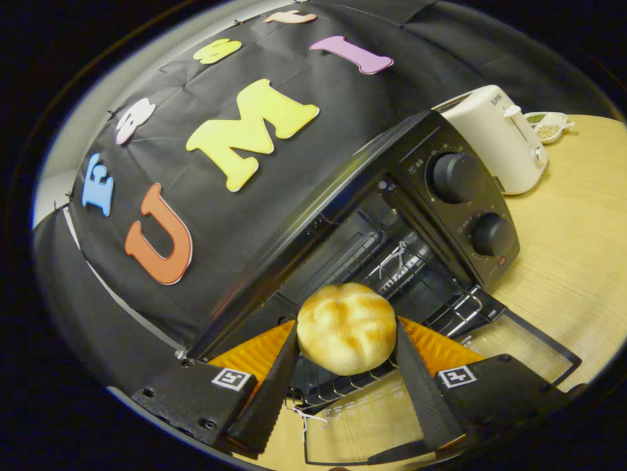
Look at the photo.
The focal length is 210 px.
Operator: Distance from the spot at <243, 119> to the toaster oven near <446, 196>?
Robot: 24.4 in.
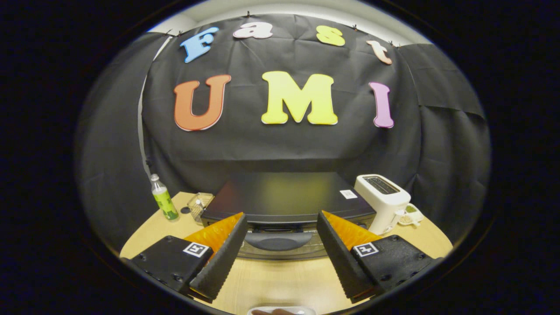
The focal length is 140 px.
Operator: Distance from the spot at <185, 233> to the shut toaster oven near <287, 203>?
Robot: 15.0 in.
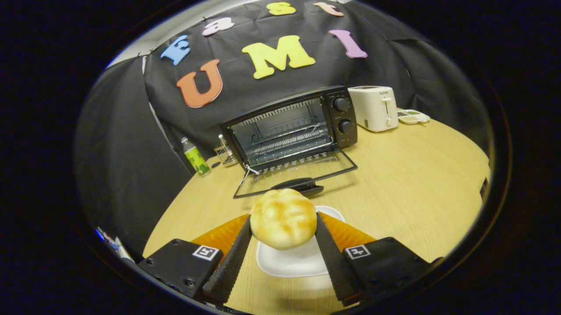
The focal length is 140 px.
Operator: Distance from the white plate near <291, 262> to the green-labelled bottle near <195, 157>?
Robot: 21.5 in.
